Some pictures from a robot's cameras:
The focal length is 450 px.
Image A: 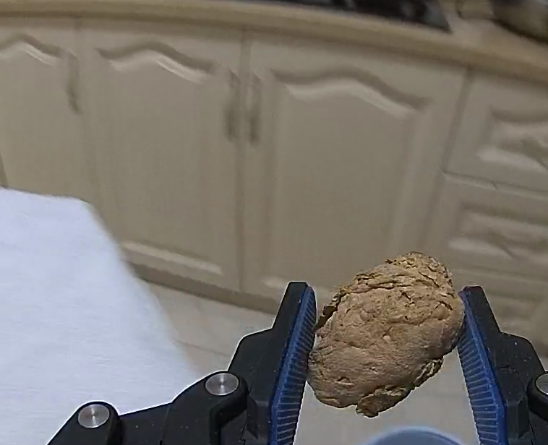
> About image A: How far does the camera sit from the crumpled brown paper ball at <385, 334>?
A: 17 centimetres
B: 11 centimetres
B
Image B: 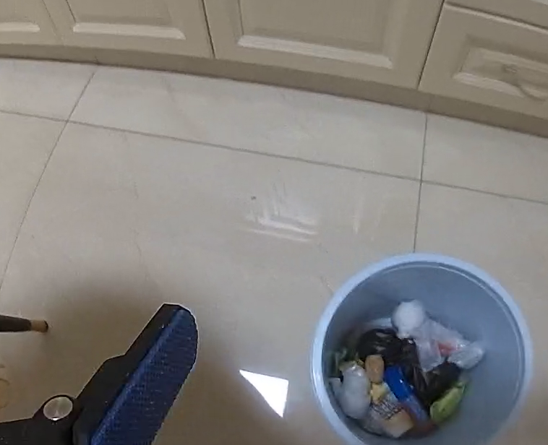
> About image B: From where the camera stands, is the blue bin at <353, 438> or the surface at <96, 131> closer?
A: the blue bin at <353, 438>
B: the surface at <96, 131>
A
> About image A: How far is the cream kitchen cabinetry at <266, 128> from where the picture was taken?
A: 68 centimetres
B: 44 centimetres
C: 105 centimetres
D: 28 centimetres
C
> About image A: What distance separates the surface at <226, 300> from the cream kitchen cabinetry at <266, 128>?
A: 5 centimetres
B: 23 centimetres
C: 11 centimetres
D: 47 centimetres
D
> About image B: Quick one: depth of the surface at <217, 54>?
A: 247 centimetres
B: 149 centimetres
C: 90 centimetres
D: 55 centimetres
C
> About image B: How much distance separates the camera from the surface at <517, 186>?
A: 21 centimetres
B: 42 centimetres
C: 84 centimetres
C
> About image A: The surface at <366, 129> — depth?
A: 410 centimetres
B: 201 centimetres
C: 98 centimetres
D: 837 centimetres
C
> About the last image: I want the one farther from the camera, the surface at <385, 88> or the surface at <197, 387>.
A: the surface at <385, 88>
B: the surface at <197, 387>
A
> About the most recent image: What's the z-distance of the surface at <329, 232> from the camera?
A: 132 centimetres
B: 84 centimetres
B
